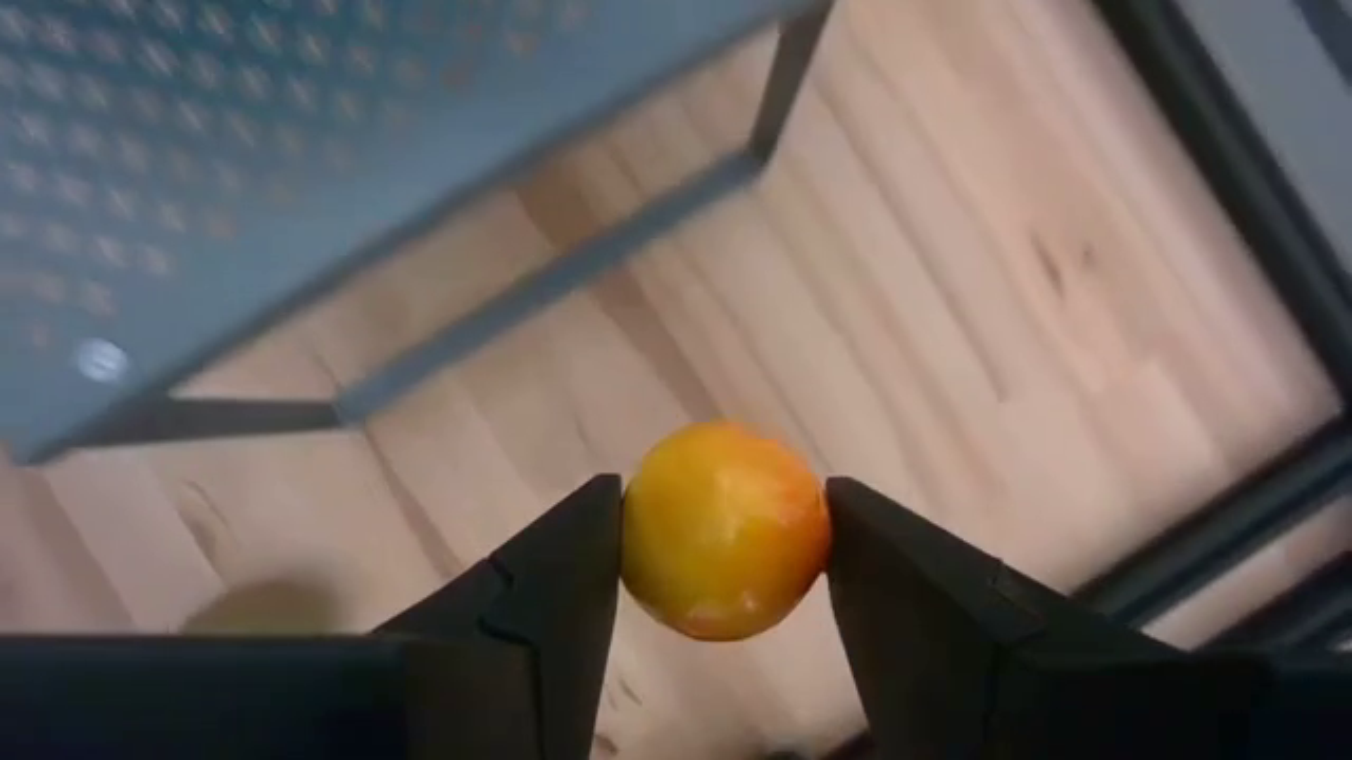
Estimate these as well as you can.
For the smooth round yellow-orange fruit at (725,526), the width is 3.1 centimeters.
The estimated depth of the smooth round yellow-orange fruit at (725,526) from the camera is 9.4 centimeters.
